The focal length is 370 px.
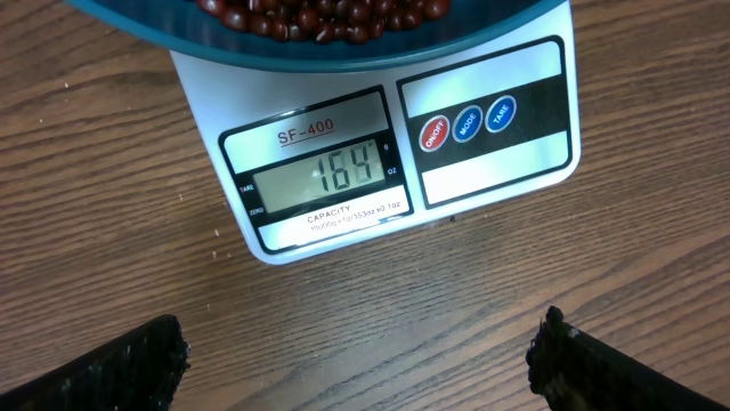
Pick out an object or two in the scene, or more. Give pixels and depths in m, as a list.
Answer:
- scale [491,171]: 0.162 m

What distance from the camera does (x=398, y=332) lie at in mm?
193

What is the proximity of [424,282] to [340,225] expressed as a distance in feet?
0.185

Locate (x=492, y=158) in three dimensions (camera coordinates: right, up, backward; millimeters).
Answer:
(54, 21, -160)

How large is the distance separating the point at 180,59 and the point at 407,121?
0.295ft

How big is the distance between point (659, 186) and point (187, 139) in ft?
0.755

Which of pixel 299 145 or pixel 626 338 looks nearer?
pixel 299 145

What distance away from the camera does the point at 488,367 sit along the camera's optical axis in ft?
0.660

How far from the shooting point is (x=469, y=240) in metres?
0.185

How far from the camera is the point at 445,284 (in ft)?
0.620

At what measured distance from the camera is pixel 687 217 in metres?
0.190

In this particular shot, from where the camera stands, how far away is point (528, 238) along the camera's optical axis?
0.612 ft

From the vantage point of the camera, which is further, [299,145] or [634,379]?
[299,145]

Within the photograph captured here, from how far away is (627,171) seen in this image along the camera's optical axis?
0.182 m

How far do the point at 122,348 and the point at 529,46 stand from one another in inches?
6.41

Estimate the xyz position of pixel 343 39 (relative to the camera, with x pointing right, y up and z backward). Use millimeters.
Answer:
(-7, 51, -114)

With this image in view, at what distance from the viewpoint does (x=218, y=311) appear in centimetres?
18.4
